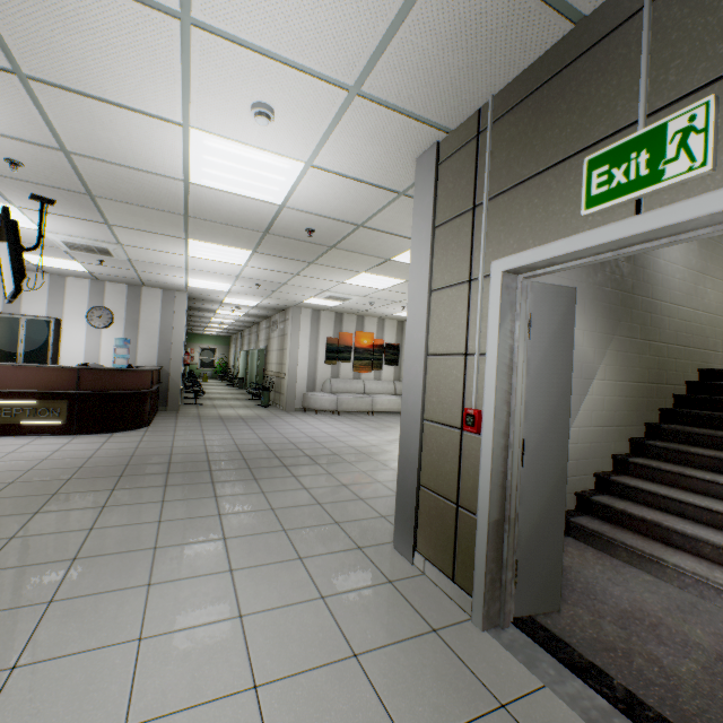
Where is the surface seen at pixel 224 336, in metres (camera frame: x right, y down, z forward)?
(-10.32, -1.91, 27.19)

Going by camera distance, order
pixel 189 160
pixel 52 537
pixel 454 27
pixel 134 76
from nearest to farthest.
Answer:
pixel 454 27 → pixel 134 76 → pixel 52 537 → pixel 189 160

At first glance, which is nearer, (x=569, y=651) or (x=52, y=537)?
(x=569, y=651)

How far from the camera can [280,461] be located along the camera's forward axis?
546 cm

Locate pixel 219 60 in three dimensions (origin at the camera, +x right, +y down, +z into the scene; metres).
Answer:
(-0.86, -1.83, 2.20)

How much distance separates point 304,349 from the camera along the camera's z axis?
37.8 feet

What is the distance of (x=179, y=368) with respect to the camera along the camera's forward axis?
392 inches

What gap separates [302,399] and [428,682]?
10.0 meters

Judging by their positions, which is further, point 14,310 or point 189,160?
point 14,310

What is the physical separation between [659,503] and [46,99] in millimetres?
6011

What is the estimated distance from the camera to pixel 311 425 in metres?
8.95

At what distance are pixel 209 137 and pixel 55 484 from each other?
3953mm

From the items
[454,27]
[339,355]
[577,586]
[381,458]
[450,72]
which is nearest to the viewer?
[454,27]

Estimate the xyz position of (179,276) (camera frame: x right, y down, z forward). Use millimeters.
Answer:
(-4093, -1913, 8109)

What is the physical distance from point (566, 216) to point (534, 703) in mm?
2312

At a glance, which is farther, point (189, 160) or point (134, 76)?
point (189, 160)

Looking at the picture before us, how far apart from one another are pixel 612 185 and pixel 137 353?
34.9 feet

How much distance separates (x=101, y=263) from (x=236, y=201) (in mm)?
4801

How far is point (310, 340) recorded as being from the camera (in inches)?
457

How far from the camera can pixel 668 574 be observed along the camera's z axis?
274 centimetres

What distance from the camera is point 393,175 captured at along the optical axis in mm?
3377

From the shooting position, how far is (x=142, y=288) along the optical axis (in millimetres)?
9594

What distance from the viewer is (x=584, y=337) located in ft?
12.3
